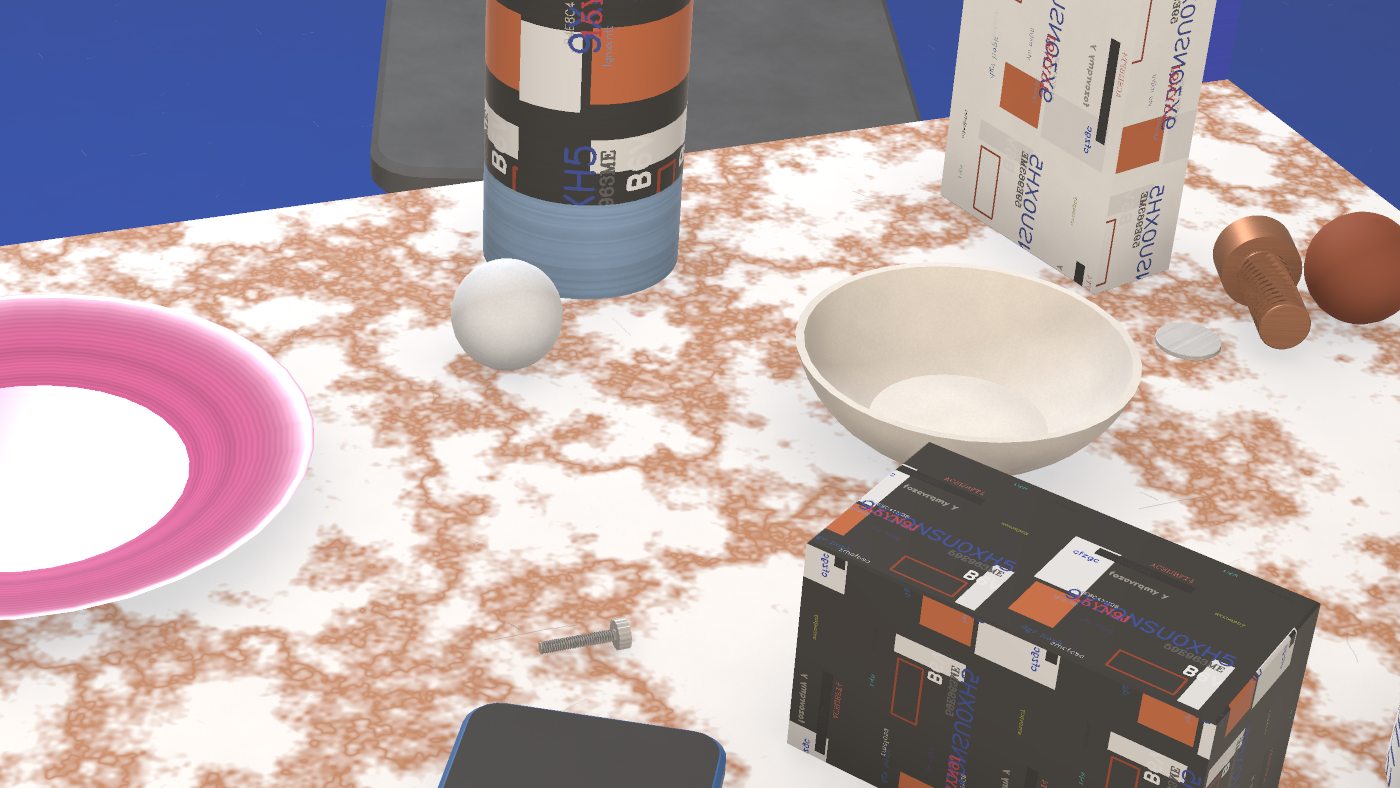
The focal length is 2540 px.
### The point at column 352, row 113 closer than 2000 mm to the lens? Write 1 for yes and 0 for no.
0

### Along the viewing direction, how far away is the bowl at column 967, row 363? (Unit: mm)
921 mm.

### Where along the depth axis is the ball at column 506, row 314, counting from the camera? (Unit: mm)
886 mm.

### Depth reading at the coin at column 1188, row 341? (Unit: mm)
953 mm.

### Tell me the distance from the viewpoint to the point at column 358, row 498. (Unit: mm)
839 mm.

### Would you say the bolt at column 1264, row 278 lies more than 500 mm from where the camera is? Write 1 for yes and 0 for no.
1

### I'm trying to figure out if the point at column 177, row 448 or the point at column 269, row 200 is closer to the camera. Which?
The point at column 177, row 448.

